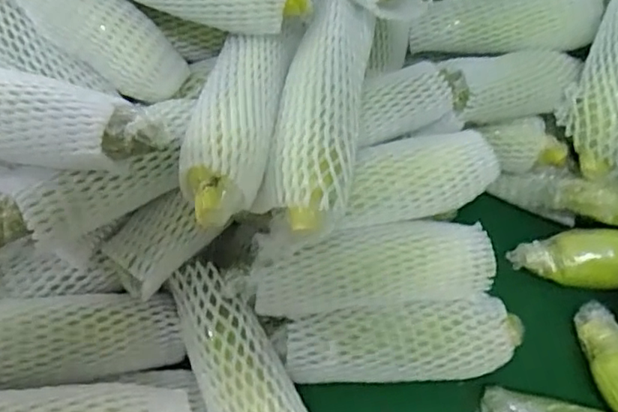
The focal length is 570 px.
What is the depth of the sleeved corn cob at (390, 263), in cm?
49.5
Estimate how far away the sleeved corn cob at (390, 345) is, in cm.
49.4
